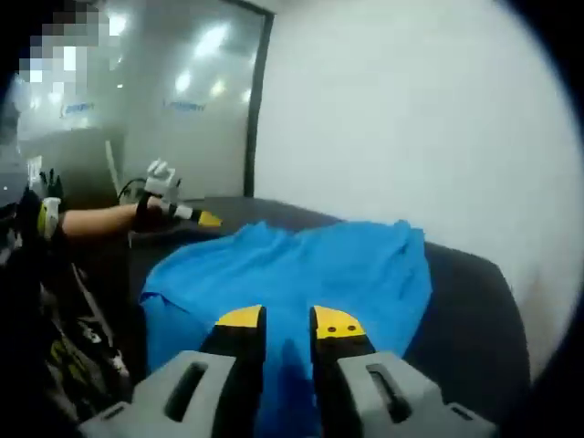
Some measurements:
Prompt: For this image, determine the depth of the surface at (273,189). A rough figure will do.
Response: 40 inches from the camera.

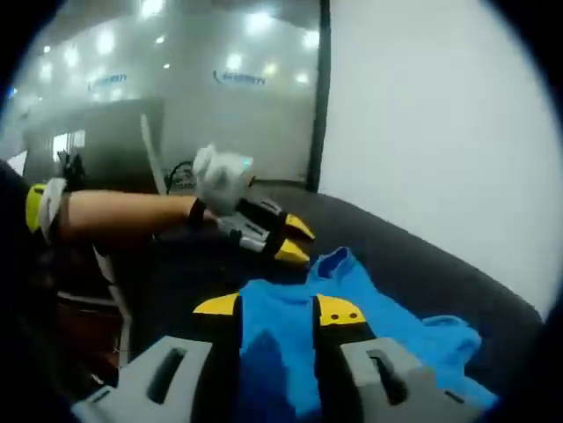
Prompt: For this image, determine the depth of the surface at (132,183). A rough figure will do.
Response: 24 inches from the camera.

